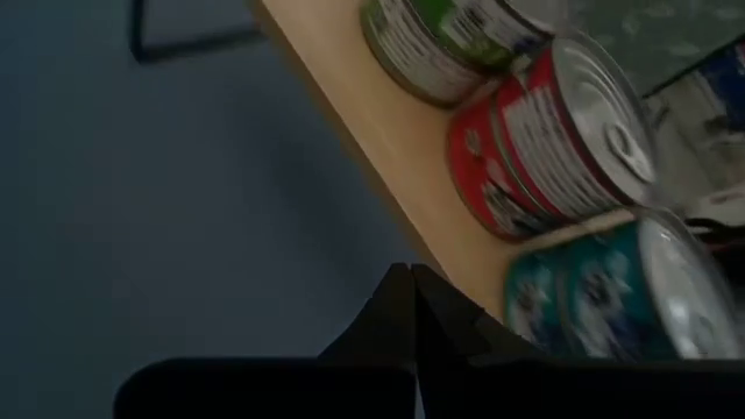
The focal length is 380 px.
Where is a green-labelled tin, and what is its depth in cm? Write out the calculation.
Position in the image: (533, 283)
Edge pixels: (504, 308), (558, 303)
Span in the image = √((558 − 504)² + (308 − 303)²) = 54 px
Real span ≈ 2.4 cm
Depth = focal length × real span ÷ span in the image = 380 × 2.4 ÷ 54 = 16.9 cm
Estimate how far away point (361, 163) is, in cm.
17.4
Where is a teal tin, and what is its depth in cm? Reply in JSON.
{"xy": [647, 309], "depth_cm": 13.1}
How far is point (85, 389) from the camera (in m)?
0.202
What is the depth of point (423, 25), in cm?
16.7
